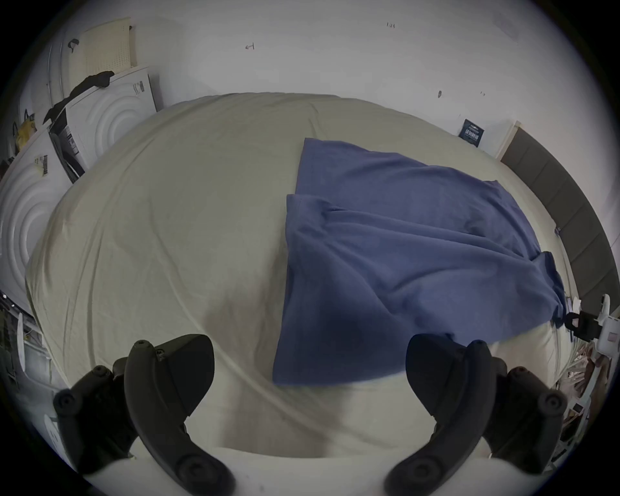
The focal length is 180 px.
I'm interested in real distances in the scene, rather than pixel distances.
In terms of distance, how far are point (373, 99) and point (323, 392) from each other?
107.0 centimetres

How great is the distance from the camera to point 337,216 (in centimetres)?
19.1

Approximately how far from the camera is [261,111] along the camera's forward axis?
0.402 m

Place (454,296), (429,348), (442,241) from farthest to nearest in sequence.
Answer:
(442,241) → (454,296) → (429,348)

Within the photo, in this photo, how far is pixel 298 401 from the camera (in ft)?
0.331

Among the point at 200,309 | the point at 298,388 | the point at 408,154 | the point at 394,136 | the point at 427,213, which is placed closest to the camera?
the point at 298,388

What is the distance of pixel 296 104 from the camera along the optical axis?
1.534 ft

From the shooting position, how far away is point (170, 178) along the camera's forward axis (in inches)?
8.78

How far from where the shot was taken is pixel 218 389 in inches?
3.85

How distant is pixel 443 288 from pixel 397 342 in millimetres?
88

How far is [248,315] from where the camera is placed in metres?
0.134

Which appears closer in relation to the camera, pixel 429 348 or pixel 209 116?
pixel 429 348

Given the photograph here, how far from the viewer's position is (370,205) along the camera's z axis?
21.0cm

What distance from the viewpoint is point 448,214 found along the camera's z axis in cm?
22.1

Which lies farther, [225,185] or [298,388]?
[225,185]

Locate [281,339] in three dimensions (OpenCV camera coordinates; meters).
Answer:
(-0.021, 0.068, 0.126)

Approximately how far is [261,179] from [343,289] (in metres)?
0.172

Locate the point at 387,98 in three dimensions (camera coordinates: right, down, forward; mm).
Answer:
(387, -757, 664)

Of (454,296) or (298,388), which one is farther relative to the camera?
(454,296)

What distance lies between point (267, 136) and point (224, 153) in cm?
9.3

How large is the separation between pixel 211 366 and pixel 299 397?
0.070 meters

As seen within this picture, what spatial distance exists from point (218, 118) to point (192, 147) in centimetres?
17.7

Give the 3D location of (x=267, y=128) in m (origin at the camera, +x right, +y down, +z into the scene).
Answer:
(-0.088, -0.251, 0.325)
